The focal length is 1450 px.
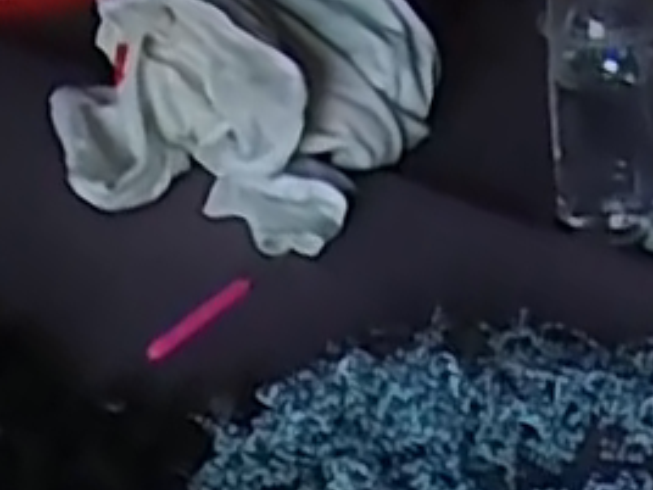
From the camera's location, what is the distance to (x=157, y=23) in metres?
0.828

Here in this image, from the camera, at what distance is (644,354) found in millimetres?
649

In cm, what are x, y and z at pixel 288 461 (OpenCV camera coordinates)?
(-1.5, 8.9, 60.6)

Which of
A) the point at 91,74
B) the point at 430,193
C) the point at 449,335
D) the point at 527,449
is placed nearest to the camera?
the point at 527,449

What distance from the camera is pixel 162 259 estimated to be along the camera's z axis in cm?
77.2

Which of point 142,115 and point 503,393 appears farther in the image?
point 142,115

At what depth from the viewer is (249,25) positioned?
0.781m

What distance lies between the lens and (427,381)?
625 mm

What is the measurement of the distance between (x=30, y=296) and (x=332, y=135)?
0.179m

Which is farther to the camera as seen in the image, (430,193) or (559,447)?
(430,193)

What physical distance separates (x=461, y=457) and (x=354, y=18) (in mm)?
321

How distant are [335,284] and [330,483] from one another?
0.151m

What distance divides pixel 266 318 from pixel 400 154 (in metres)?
0.156

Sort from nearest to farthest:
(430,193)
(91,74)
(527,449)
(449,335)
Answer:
(527,449) → (449,335) → (430,193) → (91,74)

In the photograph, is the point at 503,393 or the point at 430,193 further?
the point at 430,193

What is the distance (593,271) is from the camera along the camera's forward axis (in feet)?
2.324

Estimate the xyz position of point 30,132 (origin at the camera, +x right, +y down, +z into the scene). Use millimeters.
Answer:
(-167, -64, 866)

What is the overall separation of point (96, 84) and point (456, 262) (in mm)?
288

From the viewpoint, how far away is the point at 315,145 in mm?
799

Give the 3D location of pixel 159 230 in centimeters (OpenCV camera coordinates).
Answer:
(-8.8, -0.8, 80.0)

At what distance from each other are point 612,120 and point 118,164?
27.8 centimetres

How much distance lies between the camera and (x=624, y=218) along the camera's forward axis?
0.792 meters

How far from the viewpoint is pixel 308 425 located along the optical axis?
61.9 cm
